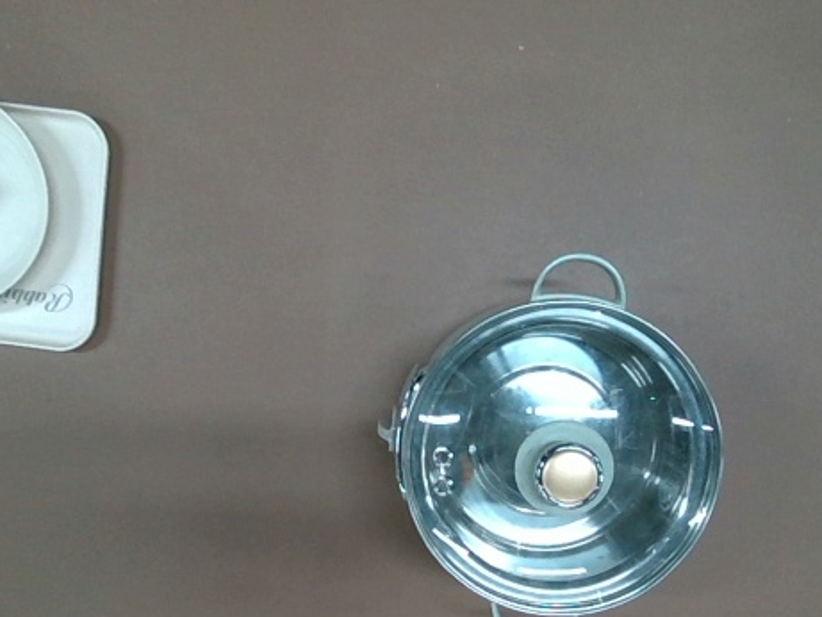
Q: Is the pot located at (551, 439) thinner than 39 cm across?
A: yes
Q: which way would the pot located at (551, 439) have to go, left or right, to be in the middle of the frame horizontally?
A: left
